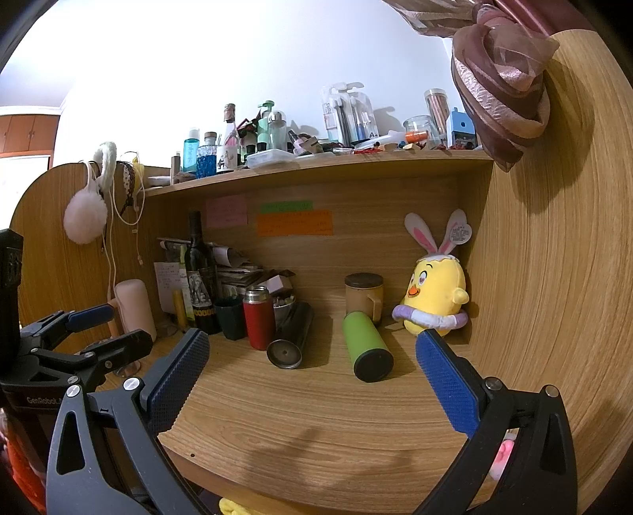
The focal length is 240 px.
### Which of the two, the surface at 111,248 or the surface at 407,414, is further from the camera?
I think the surface at 111,248.

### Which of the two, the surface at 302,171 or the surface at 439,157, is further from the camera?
I think the surface at 302,171.

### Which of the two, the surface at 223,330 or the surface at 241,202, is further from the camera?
I think the surface at 241,202.

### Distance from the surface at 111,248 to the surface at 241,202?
Looks like 37.7 cm.

